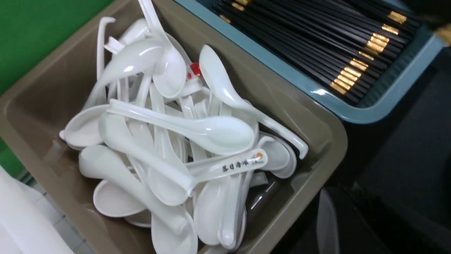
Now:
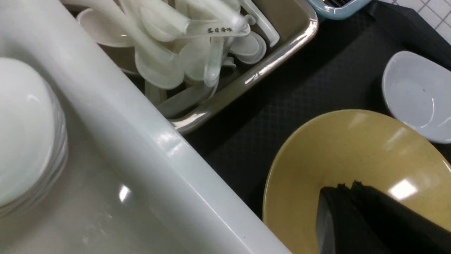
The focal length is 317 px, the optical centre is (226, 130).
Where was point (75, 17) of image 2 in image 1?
[94, 193]
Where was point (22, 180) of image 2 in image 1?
out of view
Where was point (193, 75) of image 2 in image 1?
[207, 240]
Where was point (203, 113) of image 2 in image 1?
out of view
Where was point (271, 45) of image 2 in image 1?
[301, 157]
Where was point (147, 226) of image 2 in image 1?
out of view
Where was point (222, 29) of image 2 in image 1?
[238, 164]
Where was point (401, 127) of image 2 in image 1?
out of view
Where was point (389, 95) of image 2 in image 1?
out of view
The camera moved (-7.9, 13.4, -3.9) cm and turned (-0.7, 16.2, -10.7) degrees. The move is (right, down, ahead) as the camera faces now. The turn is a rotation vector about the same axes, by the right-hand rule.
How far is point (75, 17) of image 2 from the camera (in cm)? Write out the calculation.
Same point in image 1: (94, 193)
Lens distortion: small
Without the rotation = (94, 193) rotated by (0.7, -16.2, 10.7) degrees = (-40, 161)
Shift in y = 161 - 17 = 144 px
Pixels from centre = 161 - 130 = 31 px
Depth = (focal length × move down - pixels from centre × move ahead) / shift = (317 × 13.4 - 31 × (-3.9)) / 144 = (4247.8 - (-120.9)) / 144 = 4368.7 / 144 = 30.3 cm
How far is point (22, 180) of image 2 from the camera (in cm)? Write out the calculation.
Same point in image 1: out of view, so can't triangulate
Estimated depth ≈ 23.1 cm
